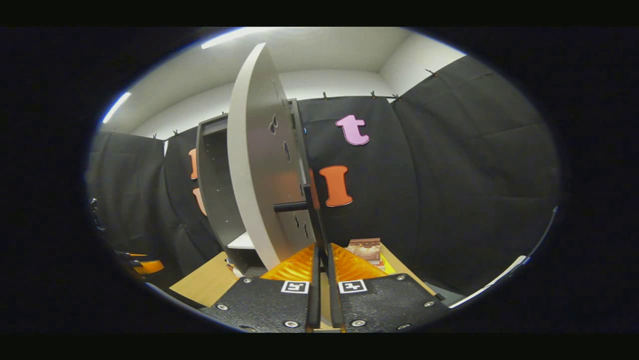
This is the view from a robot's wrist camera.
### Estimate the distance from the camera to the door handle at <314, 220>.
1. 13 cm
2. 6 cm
1.

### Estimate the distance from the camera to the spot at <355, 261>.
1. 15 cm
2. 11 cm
2.

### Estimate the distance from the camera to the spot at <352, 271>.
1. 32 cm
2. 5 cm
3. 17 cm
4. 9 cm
4.

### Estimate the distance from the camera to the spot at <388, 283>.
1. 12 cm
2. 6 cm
2.

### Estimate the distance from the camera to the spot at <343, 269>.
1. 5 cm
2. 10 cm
2.

